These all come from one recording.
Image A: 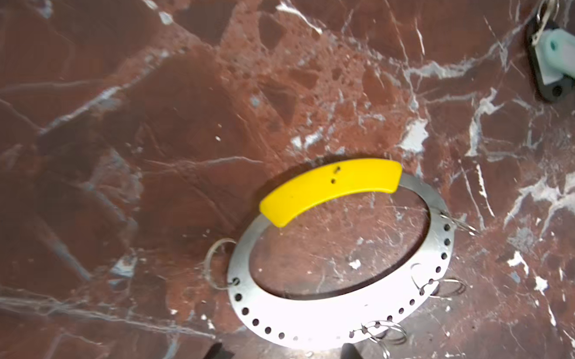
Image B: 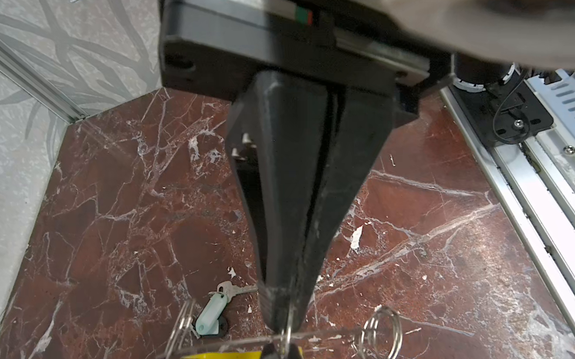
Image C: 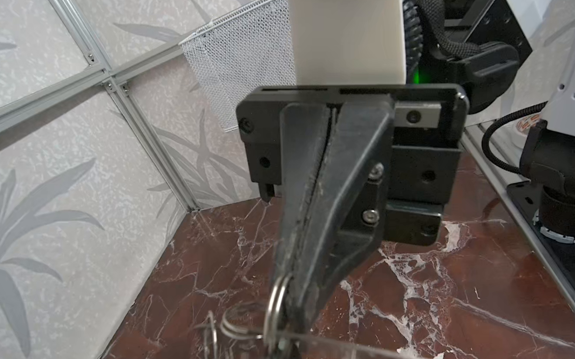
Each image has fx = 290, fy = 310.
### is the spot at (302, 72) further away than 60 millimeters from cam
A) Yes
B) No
A

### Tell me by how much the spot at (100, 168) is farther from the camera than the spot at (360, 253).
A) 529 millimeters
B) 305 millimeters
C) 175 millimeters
A

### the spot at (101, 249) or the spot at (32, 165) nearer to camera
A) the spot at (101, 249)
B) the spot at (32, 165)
B

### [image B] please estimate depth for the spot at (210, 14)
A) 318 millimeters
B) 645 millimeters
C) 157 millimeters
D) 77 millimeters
D

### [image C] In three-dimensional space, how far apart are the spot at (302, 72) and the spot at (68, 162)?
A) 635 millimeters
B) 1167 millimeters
A

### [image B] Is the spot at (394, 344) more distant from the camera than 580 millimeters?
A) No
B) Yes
A

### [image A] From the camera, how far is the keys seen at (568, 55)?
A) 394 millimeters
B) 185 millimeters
B

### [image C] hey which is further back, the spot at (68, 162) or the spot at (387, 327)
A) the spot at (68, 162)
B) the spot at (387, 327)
A

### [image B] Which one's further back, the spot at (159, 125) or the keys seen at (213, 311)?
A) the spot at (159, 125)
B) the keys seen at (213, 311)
A

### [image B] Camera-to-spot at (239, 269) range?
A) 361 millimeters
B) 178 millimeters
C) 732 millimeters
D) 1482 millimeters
A

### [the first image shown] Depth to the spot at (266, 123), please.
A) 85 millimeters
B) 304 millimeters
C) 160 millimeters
C

